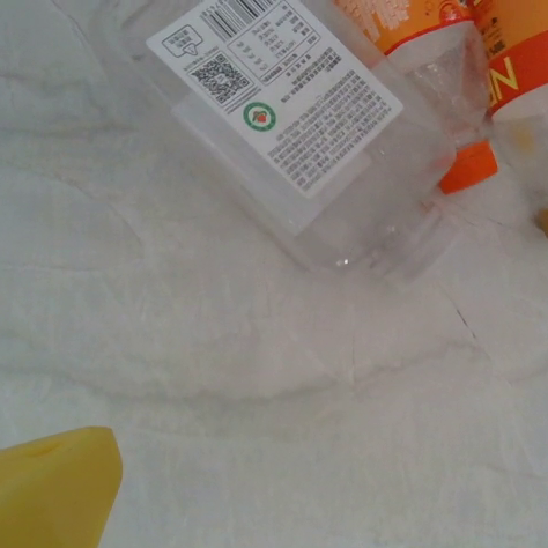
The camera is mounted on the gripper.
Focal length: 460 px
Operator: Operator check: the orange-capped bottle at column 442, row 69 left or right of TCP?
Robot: right
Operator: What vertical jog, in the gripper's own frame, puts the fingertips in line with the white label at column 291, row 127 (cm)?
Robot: up: 4.8 cm
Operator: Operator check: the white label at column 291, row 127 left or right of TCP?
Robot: left
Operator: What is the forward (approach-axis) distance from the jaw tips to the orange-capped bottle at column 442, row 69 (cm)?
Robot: 16.1 cm
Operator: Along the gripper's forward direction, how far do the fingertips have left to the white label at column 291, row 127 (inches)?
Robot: 4.5 in
